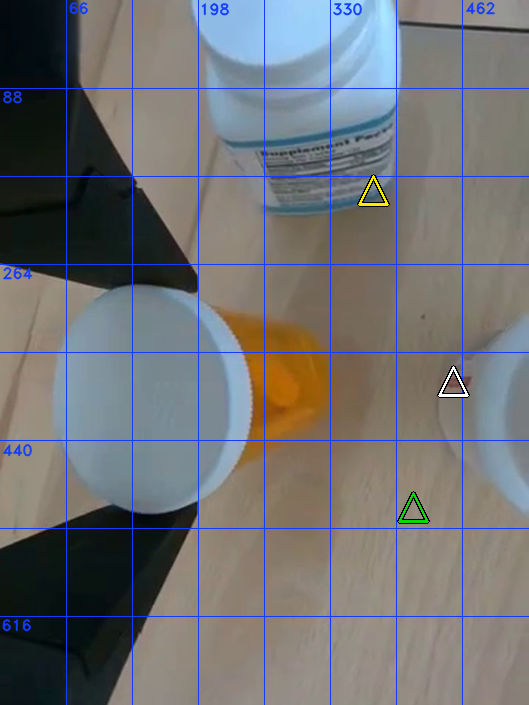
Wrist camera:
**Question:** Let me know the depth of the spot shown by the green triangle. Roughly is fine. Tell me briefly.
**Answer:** It's 0.16 meters away.

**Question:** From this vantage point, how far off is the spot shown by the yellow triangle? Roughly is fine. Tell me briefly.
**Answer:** Roughly 0.16 meters.

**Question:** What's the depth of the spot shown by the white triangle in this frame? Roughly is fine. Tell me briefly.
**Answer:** That's 0.14 meters.

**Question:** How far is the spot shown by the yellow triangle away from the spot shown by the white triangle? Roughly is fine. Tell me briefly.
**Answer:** Looks like 0.07 meters.

